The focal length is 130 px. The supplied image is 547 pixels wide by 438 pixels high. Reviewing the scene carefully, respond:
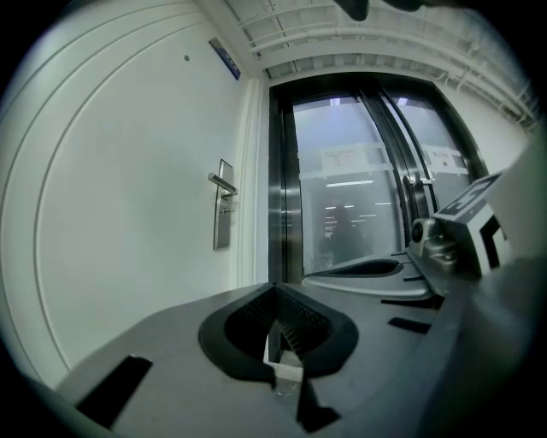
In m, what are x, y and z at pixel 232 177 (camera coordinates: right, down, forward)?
(-0.168, -0.169, 0.489)

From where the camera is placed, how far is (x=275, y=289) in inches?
3.87

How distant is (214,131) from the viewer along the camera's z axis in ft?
1.311

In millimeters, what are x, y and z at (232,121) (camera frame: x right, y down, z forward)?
(-191, -452, 491)

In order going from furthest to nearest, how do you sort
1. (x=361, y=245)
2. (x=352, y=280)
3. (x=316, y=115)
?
(x=316, y=115) → (x=361, y=245) → (x=352, y=280)

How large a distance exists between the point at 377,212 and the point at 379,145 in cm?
50.6

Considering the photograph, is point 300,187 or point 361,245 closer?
point 361,245

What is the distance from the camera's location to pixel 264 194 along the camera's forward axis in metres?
0.736

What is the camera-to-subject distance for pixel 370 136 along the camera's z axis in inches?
28.33

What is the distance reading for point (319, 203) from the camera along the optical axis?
0.806 meters

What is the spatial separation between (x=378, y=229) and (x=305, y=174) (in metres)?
0.596

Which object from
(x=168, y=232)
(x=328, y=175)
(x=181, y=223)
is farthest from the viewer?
(x=328, y=175)

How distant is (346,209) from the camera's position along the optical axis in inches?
29.11

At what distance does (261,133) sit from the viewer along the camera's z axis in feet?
2.381

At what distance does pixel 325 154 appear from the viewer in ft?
2.715

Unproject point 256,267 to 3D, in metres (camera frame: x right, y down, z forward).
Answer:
(-0.076, 0.215, 0.557)

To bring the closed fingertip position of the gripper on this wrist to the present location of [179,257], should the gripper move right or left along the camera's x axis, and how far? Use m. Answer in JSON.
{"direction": "left", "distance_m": 0.247}

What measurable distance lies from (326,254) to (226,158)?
74.3 cm

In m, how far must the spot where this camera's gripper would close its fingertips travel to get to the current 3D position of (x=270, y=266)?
0.651

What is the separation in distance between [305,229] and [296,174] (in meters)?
0.399

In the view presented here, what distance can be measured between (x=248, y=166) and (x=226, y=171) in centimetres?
12.4

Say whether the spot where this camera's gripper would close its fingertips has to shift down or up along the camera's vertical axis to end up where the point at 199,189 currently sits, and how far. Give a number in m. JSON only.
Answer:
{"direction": "up", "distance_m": 0.144}

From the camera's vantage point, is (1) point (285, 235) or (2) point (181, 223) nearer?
(2) point (181, 223)

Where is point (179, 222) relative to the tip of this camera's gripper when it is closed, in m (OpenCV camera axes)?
(-0.250, -0.045, 0.177)

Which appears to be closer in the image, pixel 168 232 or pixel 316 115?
pixel 168 232

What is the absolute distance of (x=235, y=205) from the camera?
486 millimetres

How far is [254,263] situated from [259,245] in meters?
0.123
